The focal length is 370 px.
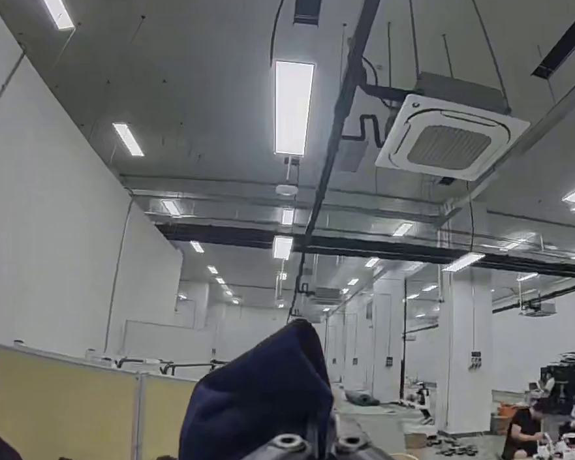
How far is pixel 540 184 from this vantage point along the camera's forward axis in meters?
6.521

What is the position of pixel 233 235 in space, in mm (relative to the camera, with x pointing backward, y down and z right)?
(-6776, 88, -993)

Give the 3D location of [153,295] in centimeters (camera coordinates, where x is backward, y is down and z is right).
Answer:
(-486.9, 86.5, -186.0)

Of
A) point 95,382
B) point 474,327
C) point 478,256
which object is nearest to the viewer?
point 95,382

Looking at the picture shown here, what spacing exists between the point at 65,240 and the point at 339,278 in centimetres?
596.7

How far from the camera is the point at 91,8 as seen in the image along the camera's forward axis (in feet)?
12.844

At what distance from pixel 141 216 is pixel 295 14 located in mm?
3045

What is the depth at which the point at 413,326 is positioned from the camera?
25.845 ft

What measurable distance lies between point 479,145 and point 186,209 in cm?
574.1

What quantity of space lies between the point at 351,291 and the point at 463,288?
245.8 centimetres

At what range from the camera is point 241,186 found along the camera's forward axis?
8.063m

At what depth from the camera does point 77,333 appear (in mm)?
2816

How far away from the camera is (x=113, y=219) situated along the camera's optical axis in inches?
139.39

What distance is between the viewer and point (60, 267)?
2593 millimetres

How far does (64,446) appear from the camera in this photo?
1564 mm

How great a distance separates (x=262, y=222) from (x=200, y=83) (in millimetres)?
2970

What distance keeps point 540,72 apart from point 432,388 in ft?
20.885

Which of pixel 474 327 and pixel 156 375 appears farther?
pixel 474 327

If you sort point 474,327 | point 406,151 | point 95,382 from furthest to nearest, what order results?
1. point 474,327
2. point 406,151
3. point 95,382

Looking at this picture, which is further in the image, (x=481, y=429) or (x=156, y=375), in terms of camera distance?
(x=481, y=429)

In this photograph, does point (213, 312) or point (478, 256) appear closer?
point (478, 256)

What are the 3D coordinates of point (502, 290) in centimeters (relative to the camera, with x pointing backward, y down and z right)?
(-791.3, 138.2, 518.5)

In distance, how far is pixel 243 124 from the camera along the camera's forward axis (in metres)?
6.234
